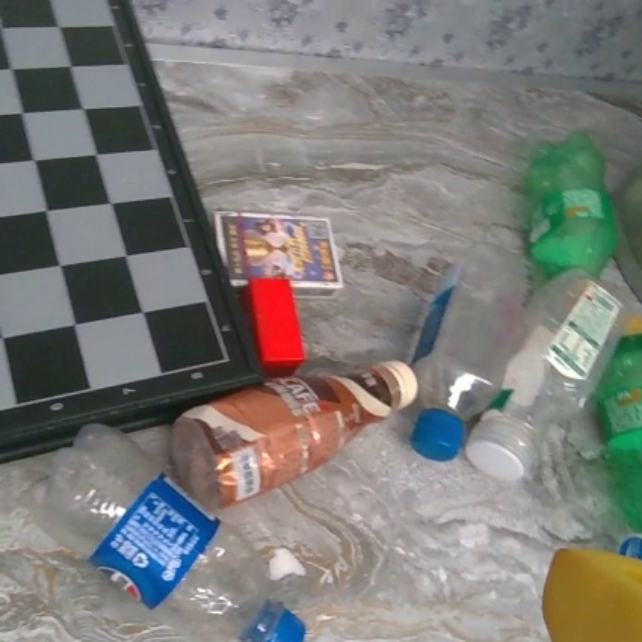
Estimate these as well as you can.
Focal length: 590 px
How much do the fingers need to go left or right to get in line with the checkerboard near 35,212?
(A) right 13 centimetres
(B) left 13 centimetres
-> (B)
